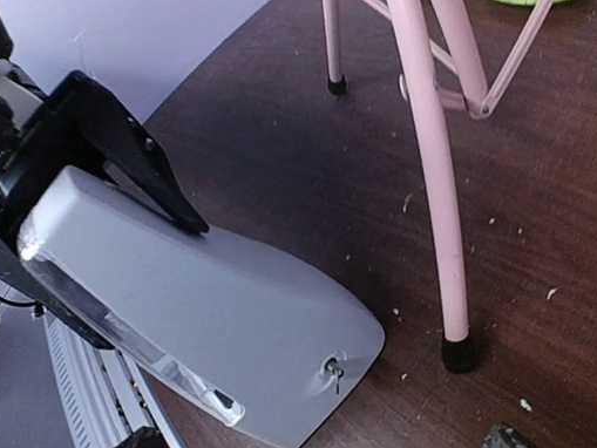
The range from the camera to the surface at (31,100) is 17 centimetres.
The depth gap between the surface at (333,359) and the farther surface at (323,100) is 22 centimetres.
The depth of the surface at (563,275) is 20 centimetres.
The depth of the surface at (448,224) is 17 centimetres.
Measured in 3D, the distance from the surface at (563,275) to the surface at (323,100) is 31 centimetres.
